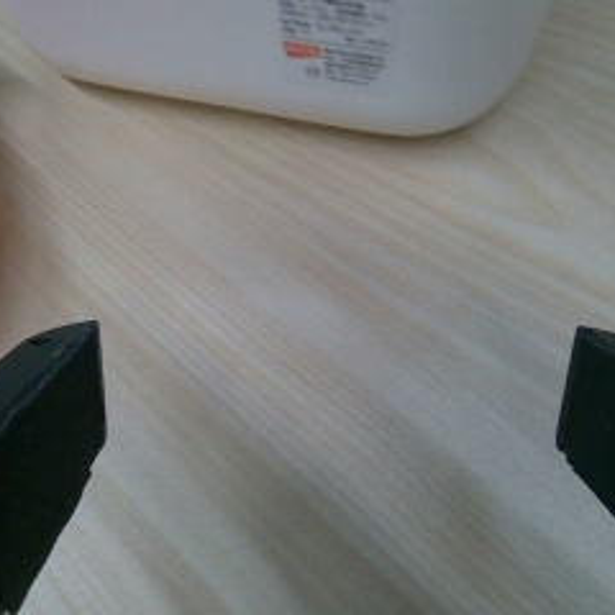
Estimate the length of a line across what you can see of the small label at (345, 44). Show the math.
Actual span: about 2.8 cm
Opposite edges: (283, 44), (393, 44)
Apparent span = 393 - 283 = 110 px
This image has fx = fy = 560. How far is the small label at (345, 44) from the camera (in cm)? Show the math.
Distance = focal length * actual span / apparent span = 560 * 2.8 / 110 = 14.3 cm
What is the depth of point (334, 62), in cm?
14.1
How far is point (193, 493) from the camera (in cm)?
13.1
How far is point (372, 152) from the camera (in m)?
0.171
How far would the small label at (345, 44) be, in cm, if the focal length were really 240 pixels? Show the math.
Distance = focal length * actual span / apparent span = 240 * 2.8 / 110 = 6.1 cm
